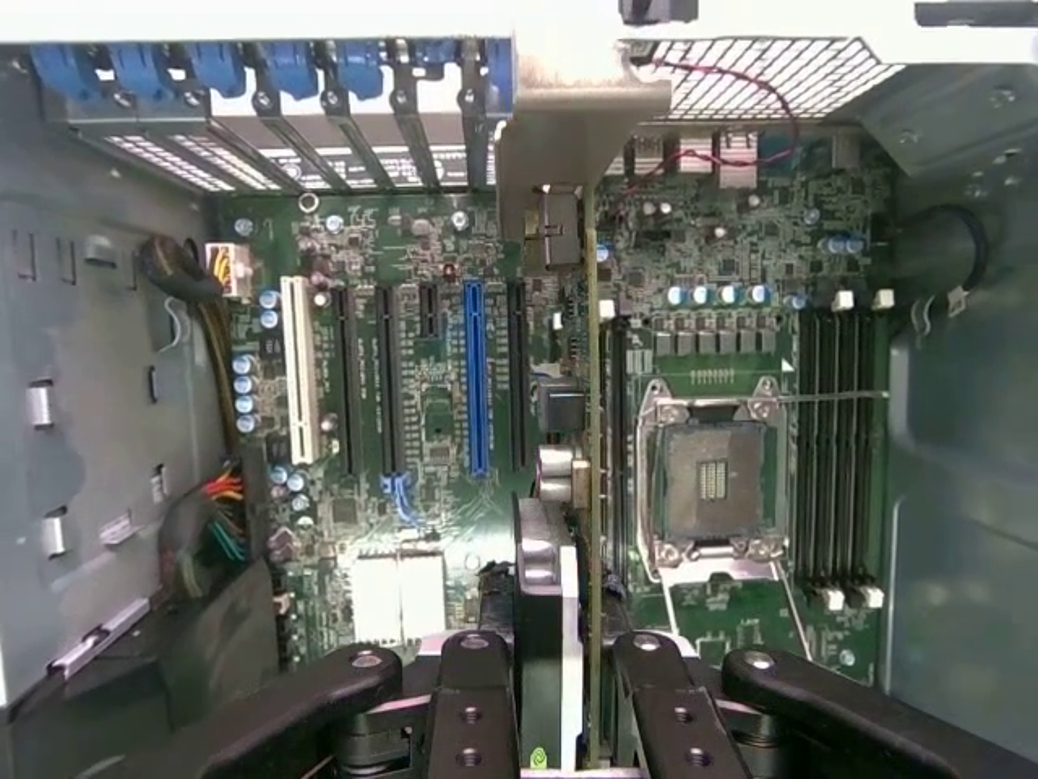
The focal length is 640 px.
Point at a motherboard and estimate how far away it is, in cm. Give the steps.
Position in the image: (406, 349)
Edges: (239, 395), (880, 409)
Size in the image = √((880 - 239)² + (409 - 395)²) = 641 px
True size ≈ 31.3 cm
Distance from the camera = focal length · true size / size in the image = 640 · 31.3 / 641 = 31.3 cm
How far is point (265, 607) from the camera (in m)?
0.286
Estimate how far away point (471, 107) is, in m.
0.194
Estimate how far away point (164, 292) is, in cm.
25.7
